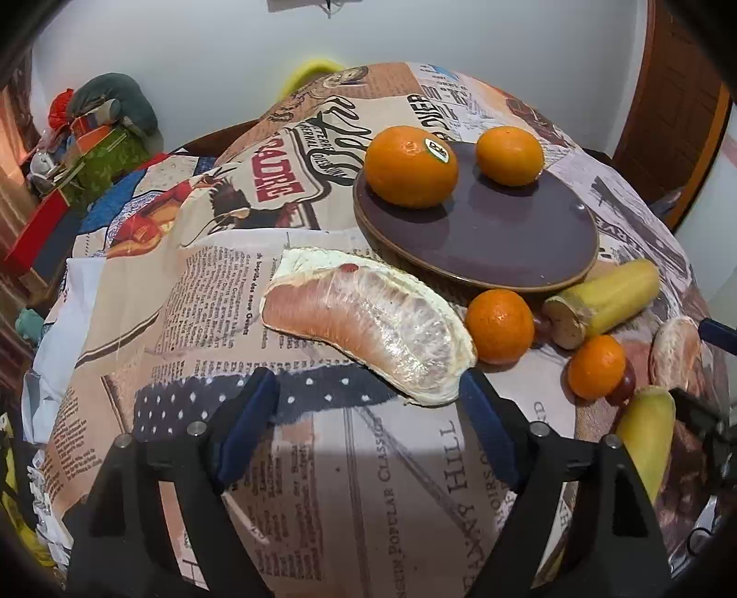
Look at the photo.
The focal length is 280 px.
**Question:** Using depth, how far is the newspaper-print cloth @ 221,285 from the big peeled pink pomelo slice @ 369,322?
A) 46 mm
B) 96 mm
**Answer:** B

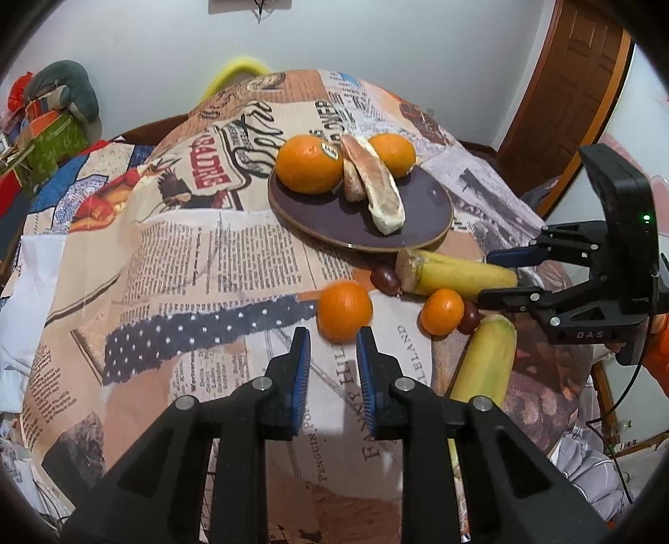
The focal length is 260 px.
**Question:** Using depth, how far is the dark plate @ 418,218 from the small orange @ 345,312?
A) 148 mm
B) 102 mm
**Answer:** A

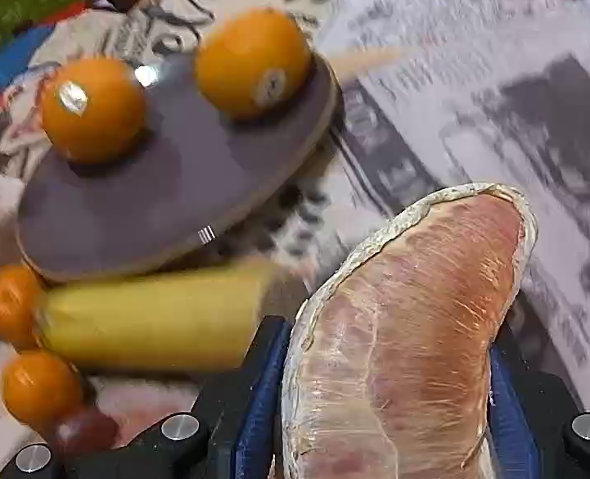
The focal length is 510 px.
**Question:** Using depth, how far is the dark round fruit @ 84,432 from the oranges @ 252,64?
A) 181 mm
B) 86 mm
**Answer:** A

